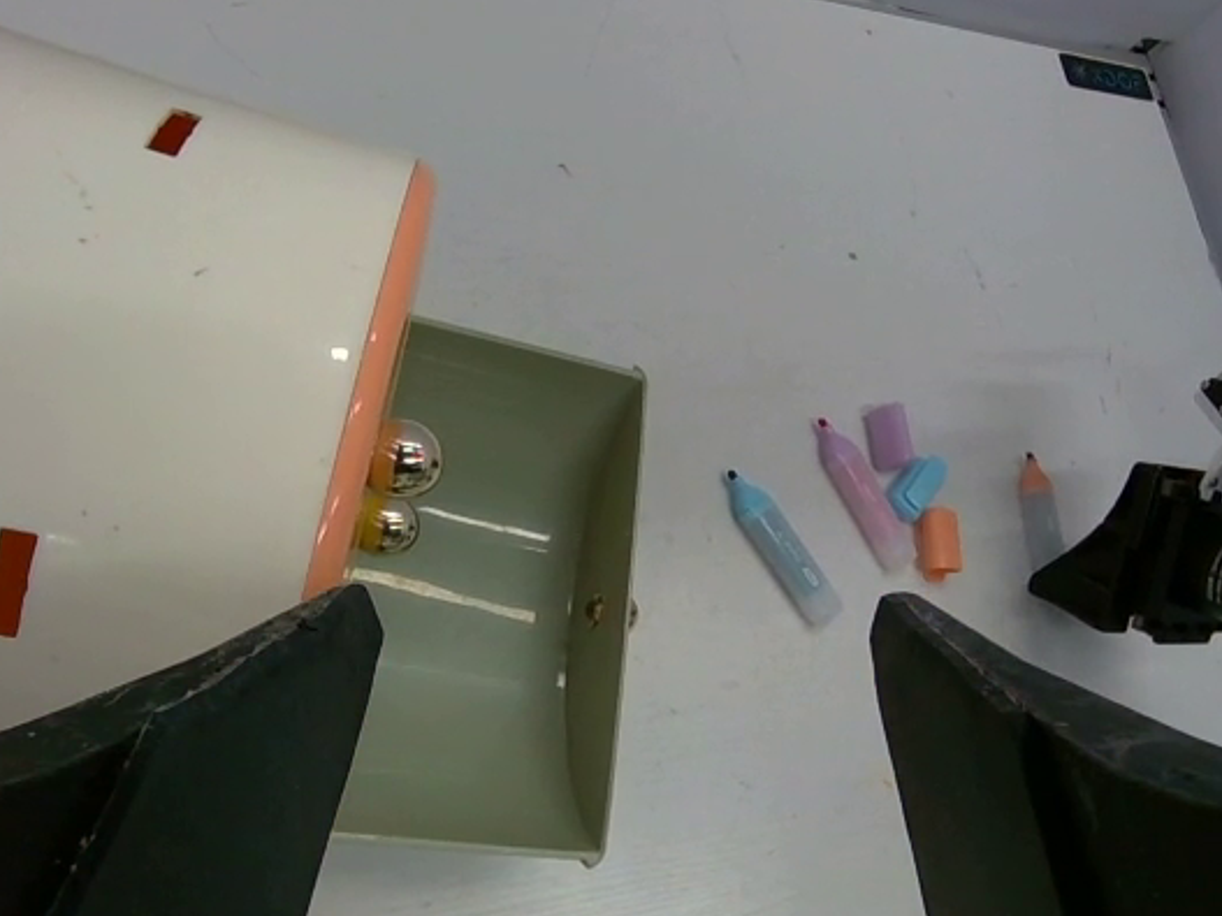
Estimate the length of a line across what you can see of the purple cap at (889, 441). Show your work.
Physical size ≈ 4.1 cm
Endpoints: (882, 404), (894, 468)
Size in pixels = √((894 − 882)² + (468 − 404)²) = 65 px
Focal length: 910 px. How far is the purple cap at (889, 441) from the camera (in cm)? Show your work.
Distance from the camera = focal length × physical size ÷ size in pixels = 910 × 4.1 ÷ 65 = 57.4 cm
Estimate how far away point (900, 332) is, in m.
0.619
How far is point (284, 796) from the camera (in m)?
0.116
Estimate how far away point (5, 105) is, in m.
0.202
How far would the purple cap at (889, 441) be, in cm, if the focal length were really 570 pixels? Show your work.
Distance from the camera = focal length × physical size ÷ size in pixels = 570 × 4.1 ÷ 65 = 36.0 cm
